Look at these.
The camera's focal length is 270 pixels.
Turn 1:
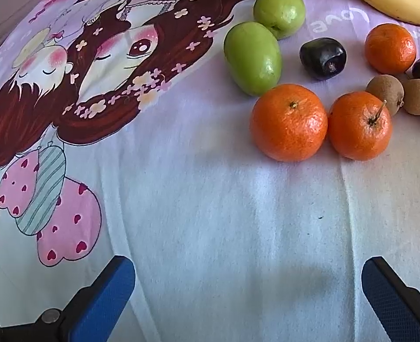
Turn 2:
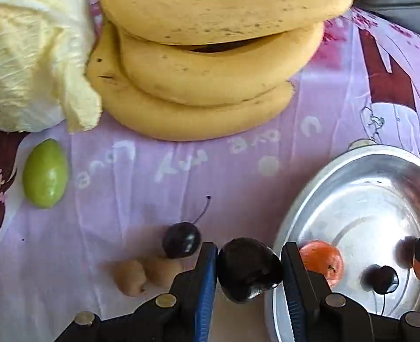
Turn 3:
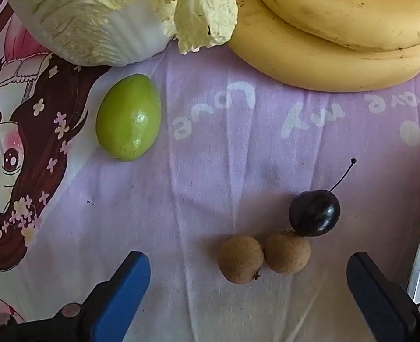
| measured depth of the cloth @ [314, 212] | 12.8cm |
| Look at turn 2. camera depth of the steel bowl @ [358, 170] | 20.7cm |
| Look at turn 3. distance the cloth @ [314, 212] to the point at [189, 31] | 10.3cm |
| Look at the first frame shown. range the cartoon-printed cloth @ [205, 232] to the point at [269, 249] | 4.2cm |
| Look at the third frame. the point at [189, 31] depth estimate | 9.5cm |
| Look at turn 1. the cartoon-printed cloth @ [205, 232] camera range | 16.9cm |
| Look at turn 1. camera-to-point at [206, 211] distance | 17.5cm |
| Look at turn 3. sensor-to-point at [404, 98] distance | 14.9cm |
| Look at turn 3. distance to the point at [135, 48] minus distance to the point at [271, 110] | -2.6cm |
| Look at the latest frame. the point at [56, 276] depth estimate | 16.0cm |
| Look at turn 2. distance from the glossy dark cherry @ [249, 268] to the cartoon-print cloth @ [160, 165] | 12.7cm |
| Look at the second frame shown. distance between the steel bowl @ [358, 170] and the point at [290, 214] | 8.4cm |
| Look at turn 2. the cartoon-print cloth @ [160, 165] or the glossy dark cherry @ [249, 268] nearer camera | The glossy dark cherry |
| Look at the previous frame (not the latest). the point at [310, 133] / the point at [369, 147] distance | 5.5cm |
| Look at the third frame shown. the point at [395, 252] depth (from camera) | 13.5cm |
